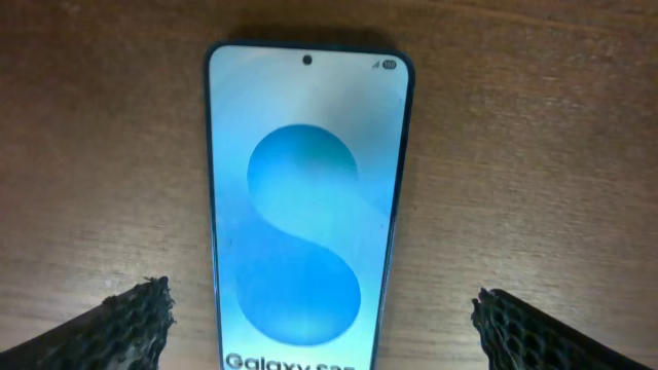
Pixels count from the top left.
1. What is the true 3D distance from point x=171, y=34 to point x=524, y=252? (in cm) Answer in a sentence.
It's about 17.2 centimeters.
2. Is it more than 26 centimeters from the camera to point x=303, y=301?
no
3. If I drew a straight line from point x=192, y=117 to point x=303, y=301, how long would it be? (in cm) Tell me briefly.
Roughly 9.2 centimeters.
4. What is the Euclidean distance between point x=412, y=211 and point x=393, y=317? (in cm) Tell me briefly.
About 5.5 centimeters.
